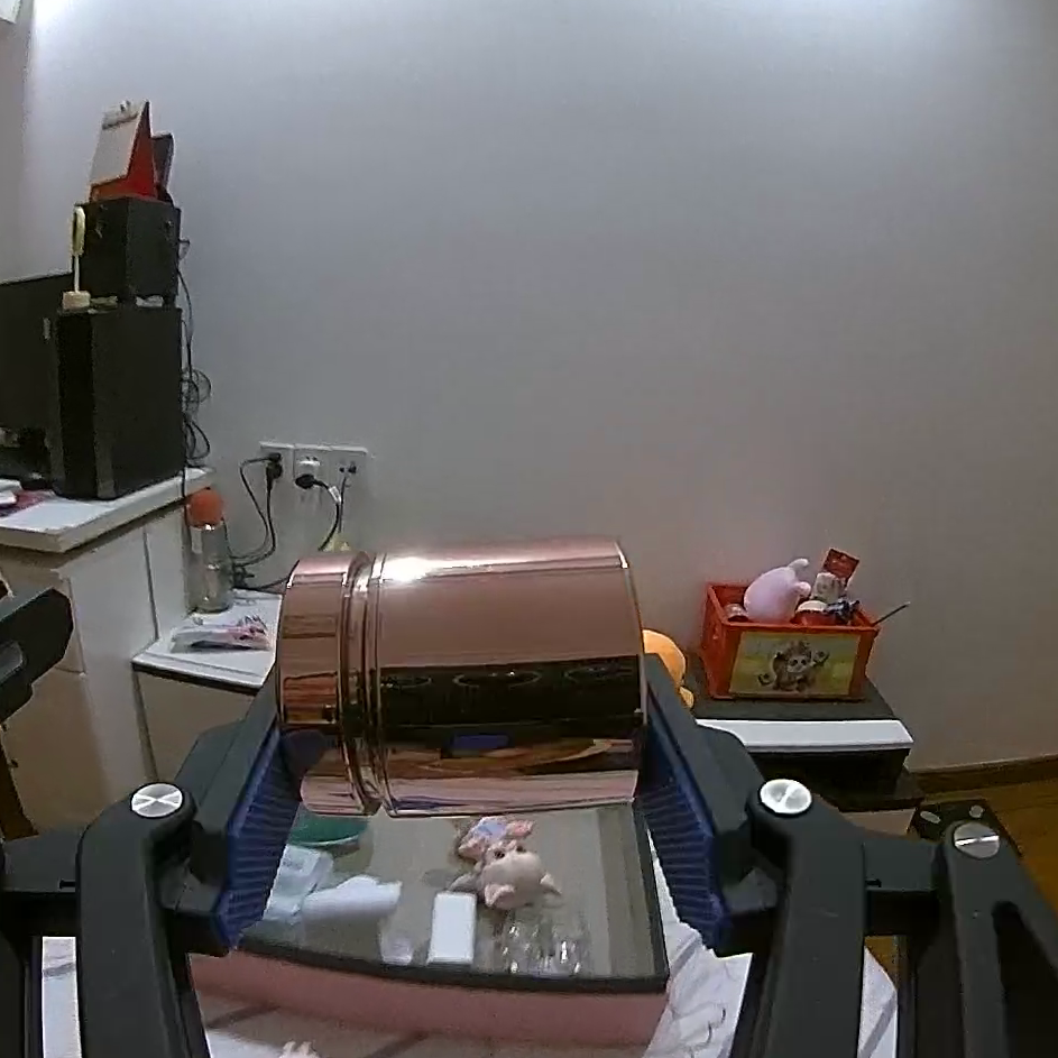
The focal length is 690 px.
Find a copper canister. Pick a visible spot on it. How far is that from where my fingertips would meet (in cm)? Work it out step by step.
Where the fingertips would meet: pixel (469, 686), depth ≈ 12.9 cm
Copper canister: pixel (476, 679), depth ≈ 8.7 cm
Ahead = object depth - fingertip depth = 8.7 - 12.9 = -4.2 cm
Right of the fingertips ≈ 0.1 cm
Down from the fingertips ≈ -1.3 cm
Straight-line distance = √(ahead² + right² + down²) = √((-4.2)² + 0.1² + (-1.3)²) = 4.4 cm
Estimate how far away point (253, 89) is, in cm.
131.1
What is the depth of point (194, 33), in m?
1.299
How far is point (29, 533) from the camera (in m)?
0.988
